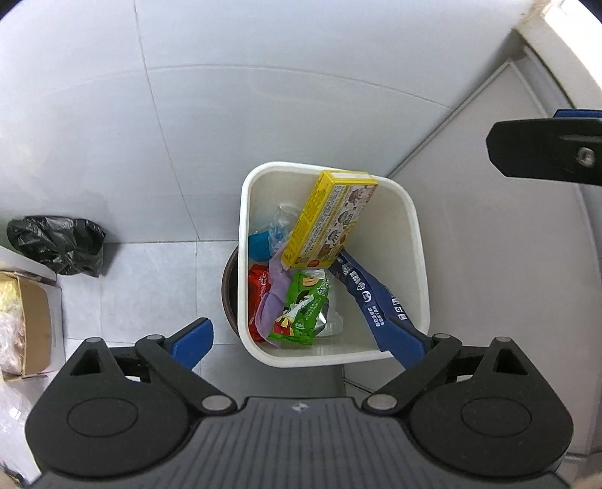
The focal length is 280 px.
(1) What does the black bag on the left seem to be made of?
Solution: It seems to be made of thin, shiny plastic.
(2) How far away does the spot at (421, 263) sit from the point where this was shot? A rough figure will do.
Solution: 0.30 meters
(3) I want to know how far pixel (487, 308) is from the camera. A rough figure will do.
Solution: 0.24 meters
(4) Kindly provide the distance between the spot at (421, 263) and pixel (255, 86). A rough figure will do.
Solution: 0.27 meters
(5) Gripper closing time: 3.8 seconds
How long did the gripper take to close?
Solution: The gripper took 3.8 seconds to close.
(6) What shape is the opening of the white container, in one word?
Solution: Rectangular
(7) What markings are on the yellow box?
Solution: It has printed text and small cartoon-like pictures on it.
